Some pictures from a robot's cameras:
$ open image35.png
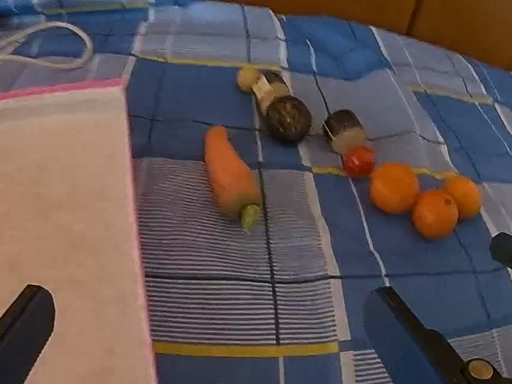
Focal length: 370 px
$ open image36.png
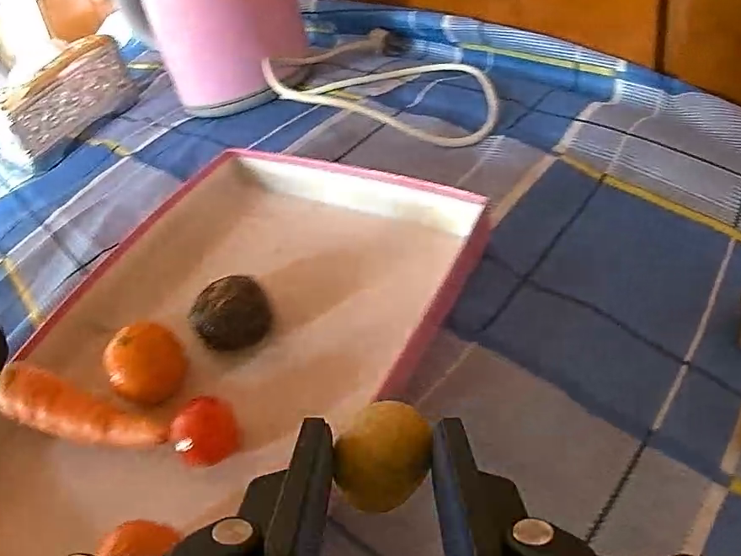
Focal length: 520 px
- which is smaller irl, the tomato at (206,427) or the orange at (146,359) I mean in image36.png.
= tomato
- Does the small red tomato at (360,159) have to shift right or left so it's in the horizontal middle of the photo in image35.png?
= left
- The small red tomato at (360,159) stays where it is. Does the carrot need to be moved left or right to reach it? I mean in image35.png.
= right
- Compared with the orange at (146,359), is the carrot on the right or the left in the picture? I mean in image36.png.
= left
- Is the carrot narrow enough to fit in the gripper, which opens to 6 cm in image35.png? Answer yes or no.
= yes
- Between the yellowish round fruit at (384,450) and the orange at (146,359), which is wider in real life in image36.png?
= orange
